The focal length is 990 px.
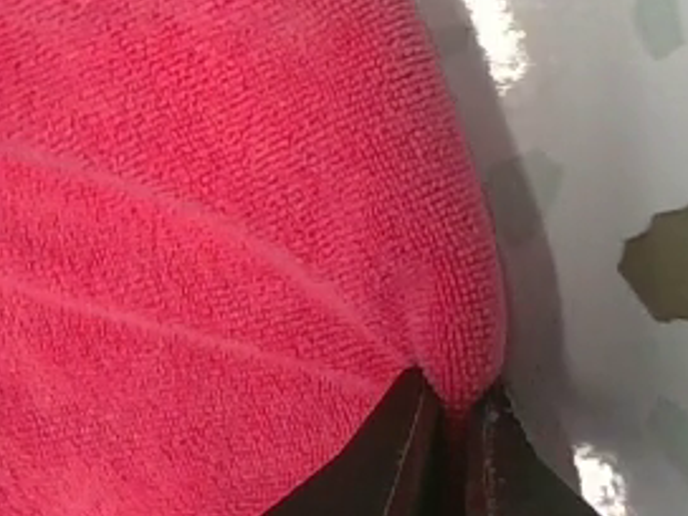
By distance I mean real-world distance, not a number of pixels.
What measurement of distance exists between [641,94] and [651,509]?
6.7 centimetres

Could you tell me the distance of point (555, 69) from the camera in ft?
0.462

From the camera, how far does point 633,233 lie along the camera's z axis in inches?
5.64

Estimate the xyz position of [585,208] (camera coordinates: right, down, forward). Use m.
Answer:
(0.036, -0.007, 0.145)

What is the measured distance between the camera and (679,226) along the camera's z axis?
0.461 ft

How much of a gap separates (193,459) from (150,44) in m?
0.067

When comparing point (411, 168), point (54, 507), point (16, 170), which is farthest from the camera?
point (54, 507)

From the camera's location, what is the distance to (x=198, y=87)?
0.147 m

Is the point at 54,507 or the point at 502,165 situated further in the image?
the point at 54,507

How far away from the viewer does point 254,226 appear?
15.0 centimetres

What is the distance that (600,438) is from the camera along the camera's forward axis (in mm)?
154

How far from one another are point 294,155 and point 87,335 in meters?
0.050

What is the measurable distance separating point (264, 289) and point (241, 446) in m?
0.028

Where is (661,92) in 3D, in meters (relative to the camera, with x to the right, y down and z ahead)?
(0.046, -0.024, 0.136)

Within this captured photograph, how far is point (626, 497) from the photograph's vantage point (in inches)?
6.09

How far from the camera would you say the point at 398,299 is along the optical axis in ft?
0.465

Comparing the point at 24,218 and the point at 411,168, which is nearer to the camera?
the point at 411,168

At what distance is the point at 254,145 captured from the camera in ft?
0.479

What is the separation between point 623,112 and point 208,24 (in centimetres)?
6.0

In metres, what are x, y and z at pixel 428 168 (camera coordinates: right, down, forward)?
(0.012, -0.013, 0.137)

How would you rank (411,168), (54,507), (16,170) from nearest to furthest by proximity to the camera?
1. (411,168)
2. (16,170)
3. (54,507)

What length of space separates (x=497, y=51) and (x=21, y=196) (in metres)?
0.077
